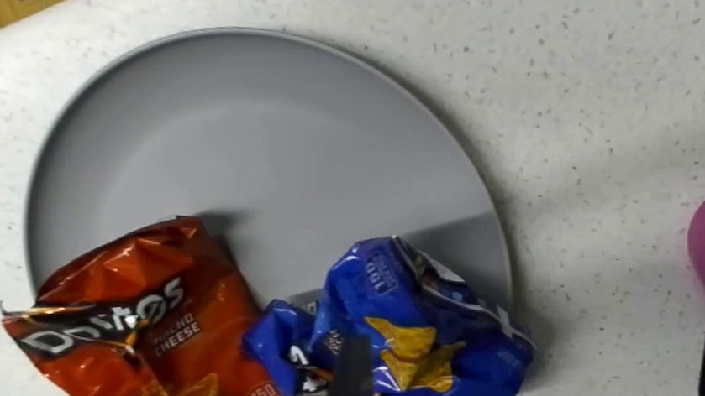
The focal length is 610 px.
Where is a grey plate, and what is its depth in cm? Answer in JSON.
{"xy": [239, 127], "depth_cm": 31.1}
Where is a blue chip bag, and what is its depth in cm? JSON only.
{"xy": [452, 350], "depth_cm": 29.4}
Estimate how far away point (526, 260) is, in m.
0.323
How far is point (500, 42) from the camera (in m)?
0.286
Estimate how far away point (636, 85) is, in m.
0.286
